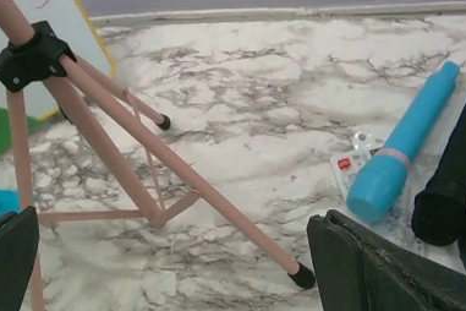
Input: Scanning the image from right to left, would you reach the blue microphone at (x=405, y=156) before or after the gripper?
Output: before
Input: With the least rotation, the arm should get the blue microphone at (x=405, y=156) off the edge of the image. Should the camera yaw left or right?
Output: left
